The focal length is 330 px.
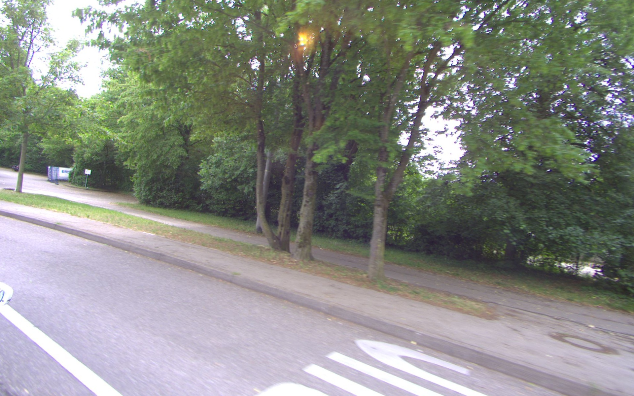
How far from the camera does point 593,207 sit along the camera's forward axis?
34.3ft

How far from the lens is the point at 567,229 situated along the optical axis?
408 inches

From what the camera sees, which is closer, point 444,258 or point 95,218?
point 95,218

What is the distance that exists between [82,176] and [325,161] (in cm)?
4154

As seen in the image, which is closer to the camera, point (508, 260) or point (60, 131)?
point (508, 260)

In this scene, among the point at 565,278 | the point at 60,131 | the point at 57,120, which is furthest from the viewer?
the point at 60,131

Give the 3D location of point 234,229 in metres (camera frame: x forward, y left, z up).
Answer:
(16.43, 4.22, -1.12)

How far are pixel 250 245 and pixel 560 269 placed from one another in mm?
12916

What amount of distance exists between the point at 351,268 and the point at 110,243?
6154 millimetres

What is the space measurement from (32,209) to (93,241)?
17.6ft

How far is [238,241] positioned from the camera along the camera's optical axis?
11.5 m

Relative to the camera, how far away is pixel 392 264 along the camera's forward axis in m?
12.0

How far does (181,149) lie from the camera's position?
19.3 metres

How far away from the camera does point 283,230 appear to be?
10.0m

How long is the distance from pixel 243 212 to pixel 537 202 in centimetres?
1510

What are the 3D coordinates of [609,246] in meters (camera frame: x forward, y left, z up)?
(9.74, -8.71, -1.14)

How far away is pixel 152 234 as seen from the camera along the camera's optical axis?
377 inches

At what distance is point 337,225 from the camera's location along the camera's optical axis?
17025 millimetres

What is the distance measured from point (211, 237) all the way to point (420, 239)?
9483 mm

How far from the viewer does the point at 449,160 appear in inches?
541

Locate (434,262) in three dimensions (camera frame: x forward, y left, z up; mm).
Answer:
(13289, -4748, -2170)

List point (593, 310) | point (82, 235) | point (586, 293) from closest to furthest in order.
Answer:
1. point (82, 235)
2. point (593, 310)
3. point (586, 293)

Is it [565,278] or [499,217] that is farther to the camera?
[565,278]
